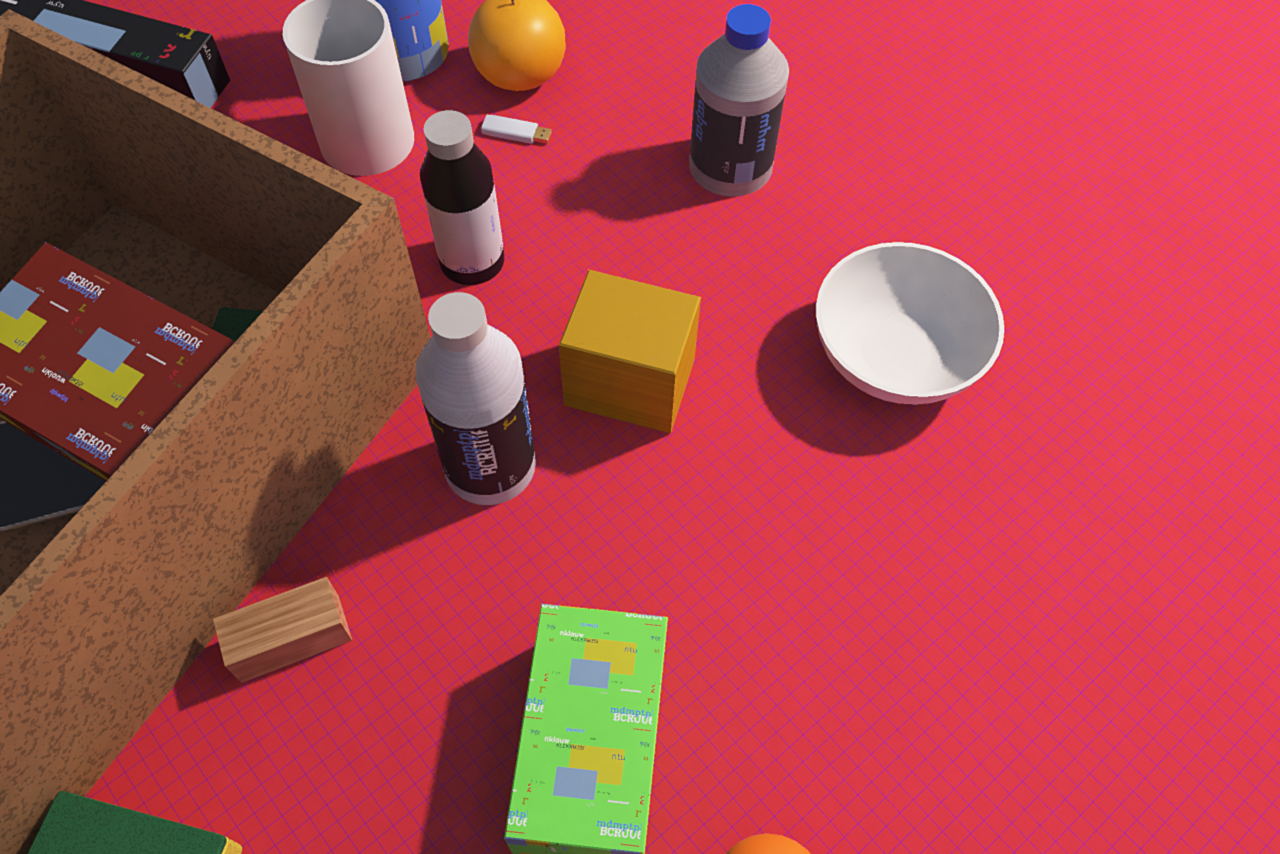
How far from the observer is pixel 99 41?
865 millimetres

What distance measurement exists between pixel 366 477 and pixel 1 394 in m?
0.216

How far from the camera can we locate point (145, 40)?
86.6cm

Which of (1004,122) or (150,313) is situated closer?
(150,313)

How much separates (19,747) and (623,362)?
38.6 centimetres

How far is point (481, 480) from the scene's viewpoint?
2.291 feet

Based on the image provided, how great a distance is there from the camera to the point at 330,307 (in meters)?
0.630

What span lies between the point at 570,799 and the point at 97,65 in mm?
519

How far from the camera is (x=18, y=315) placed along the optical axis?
0.664 m

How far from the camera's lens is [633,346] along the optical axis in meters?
0.700

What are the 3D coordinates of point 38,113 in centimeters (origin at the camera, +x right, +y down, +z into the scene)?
(-40.2, -20.9, 74.7)

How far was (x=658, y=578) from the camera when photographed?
0.707m

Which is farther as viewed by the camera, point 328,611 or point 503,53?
point 503,53

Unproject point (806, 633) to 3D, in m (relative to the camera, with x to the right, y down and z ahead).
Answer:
(0.103, 0.127, 0.690)

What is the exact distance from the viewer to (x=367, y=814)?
634 mm

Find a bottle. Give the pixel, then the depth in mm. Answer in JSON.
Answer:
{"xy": [461, 201], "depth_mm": 737}

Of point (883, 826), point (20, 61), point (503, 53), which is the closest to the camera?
point (883, 826)

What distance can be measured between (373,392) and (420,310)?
6.1cm
